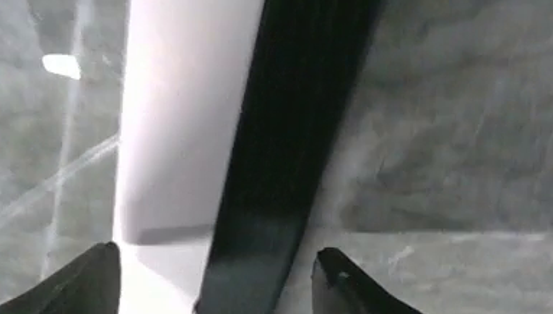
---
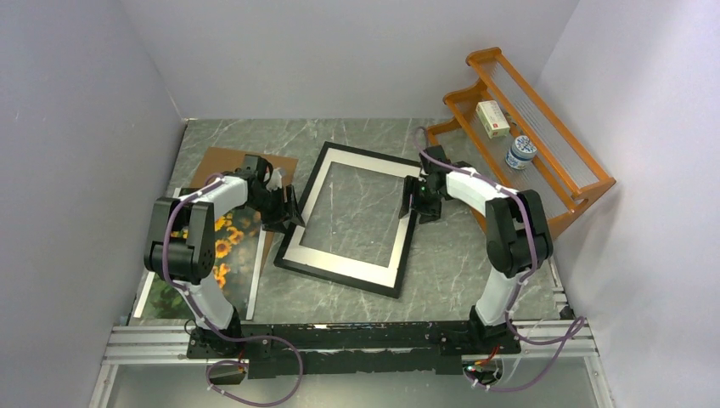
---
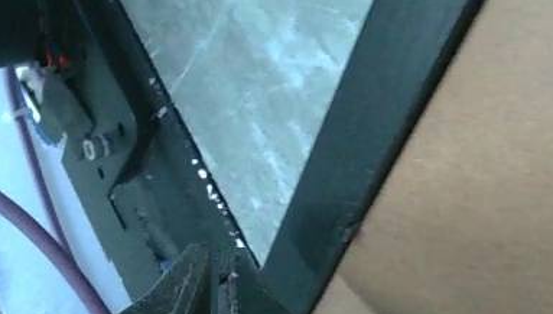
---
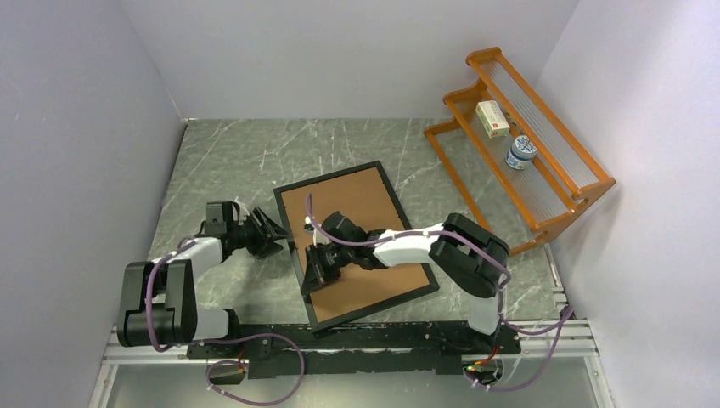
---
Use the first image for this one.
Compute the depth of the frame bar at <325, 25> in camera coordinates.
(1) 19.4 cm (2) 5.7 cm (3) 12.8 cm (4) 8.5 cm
3

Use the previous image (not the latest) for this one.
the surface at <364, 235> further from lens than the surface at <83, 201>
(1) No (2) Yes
1

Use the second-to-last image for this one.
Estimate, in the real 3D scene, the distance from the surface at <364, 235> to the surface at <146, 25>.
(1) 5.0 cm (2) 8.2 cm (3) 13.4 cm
3

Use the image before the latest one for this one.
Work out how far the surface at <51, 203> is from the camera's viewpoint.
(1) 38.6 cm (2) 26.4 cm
1

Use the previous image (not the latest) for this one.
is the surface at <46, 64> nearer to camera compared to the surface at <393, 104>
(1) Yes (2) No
2

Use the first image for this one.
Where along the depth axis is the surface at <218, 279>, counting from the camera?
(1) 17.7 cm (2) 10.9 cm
1

